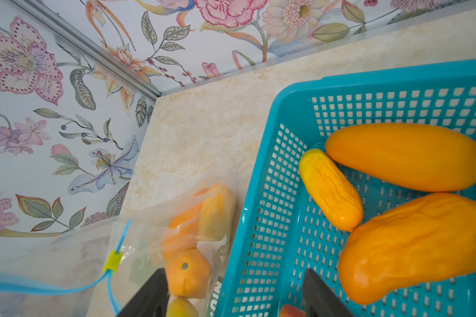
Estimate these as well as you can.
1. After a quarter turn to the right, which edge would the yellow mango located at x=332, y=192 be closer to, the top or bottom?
bottom
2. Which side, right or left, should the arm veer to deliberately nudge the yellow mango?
right
